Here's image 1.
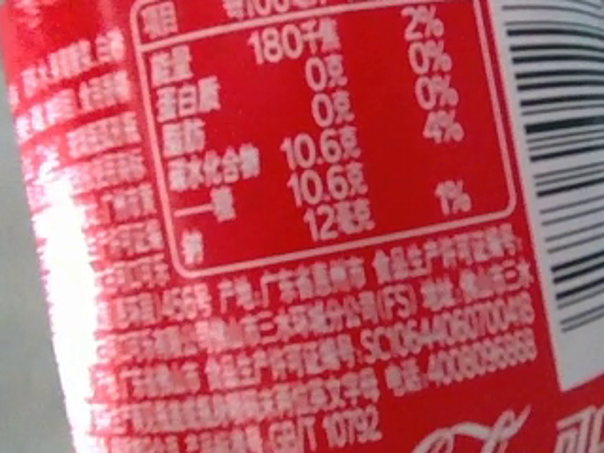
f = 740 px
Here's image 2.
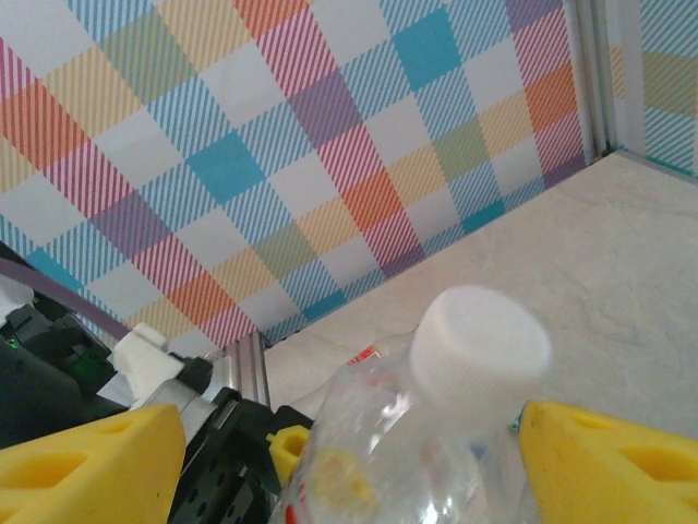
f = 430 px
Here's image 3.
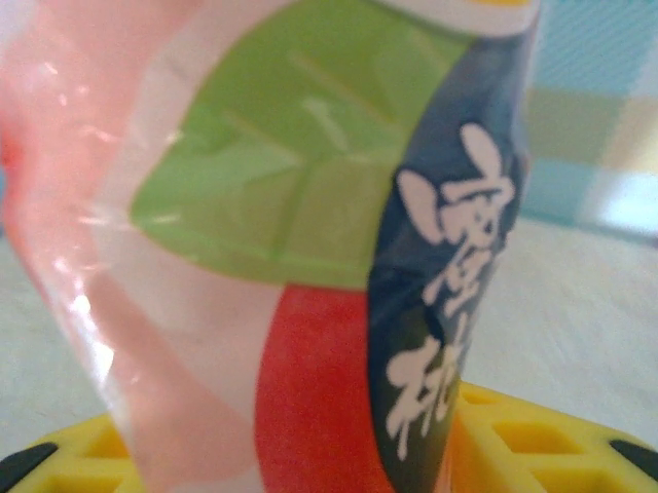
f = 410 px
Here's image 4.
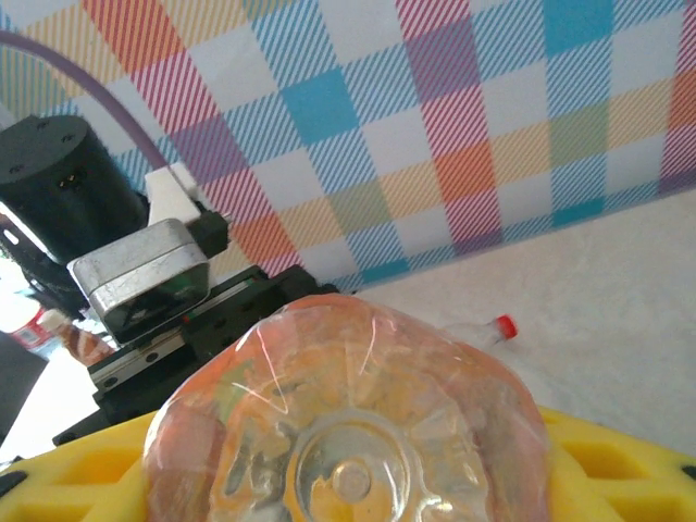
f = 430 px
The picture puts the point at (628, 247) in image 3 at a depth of 47 cm.
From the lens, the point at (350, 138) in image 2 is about 67 cm away.
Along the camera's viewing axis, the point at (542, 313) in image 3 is 44 cm out.
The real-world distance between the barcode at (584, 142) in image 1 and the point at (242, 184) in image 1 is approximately 3 cm.
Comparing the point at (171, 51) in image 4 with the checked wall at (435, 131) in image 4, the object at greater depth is the checked wall at (435, 131) in image 4.
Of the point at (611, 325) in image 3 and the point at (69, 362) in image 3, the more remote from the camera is the point at (69, 362) in image 3.
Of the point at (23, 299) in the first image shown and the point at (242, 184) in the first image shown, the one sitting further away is the point at (23, 299) in the first image shown.
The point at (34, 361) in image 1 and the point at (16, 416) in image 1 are 3 cm apart.
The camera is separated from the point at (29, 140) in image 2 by 57 cm.
